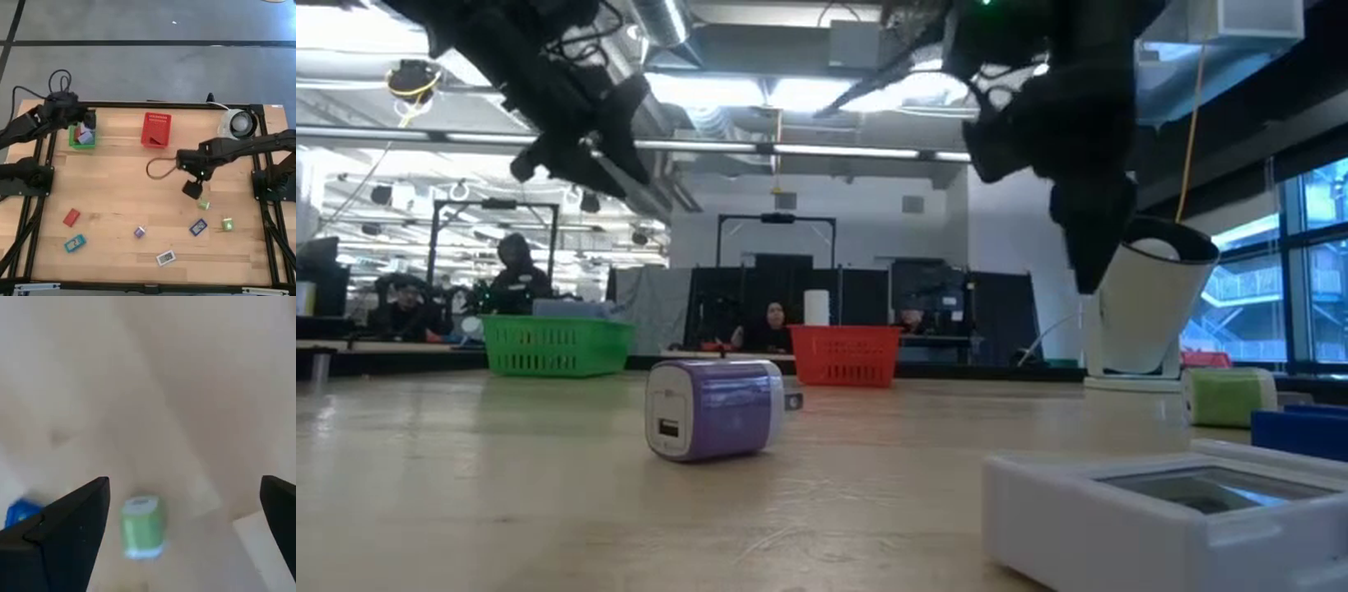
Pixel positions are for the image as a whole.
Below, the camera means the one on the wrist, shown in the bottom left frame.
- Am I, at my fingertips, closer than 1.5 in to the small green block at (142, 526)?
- no
